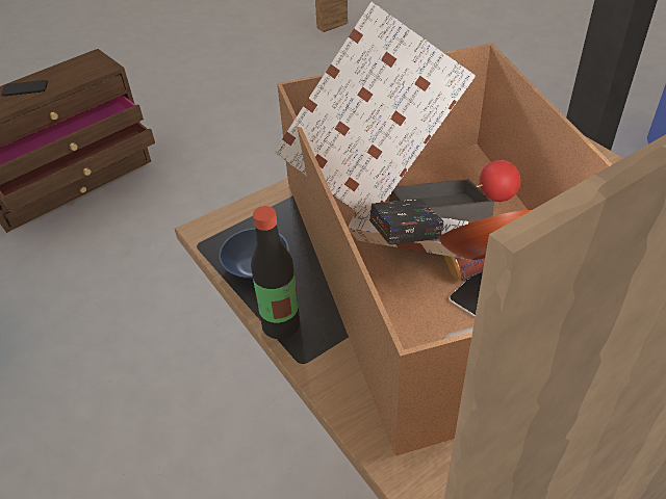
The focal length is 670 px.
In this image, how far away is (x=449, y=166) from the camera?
4.269 feet

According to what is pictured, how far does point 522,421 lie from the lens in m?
0.577

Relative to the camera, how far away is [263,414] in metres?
1.931

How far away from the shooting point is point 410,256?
3.711ft

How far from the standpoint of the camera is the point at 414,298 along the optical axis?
1063mm

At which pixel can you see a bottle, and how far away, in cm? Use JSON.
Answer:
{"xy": [274, 278], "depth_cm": 92.3}

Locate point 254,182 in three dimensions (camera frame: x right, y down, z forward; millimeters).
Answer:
(-319, -272, 2698)

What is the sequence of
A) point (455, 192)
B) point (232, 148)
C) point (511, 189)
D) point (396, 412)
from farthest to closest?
point (232, 148) > point (455, 192) > point (511, 189) > point (396, 412)

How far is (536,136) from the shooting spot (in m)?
1.114

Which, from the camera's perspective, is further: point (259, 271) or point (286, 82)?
point (286, 82)

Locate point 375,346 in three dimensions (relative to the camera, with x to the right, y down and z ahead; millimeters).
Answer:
(53, 123, 839)

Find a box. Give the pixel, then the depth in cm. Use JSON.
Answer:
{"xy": [375, 109], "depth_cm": 101.0}

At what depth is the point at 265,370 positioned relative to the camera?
2039 millimetres

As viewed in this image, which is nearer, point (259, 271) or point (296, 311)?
point (259, 271)

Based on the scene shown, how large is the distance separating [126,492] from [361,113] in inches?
50.90

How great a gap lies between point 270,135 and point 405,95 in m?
1.988

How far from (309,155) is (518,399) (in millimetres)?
551

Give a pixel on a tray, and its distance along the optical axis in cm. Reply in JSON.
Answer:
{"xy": [447, 198], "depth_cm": 116.3}

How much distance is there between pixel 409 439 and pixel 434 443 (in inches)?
1.87

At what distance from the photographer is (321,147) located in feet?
3.406
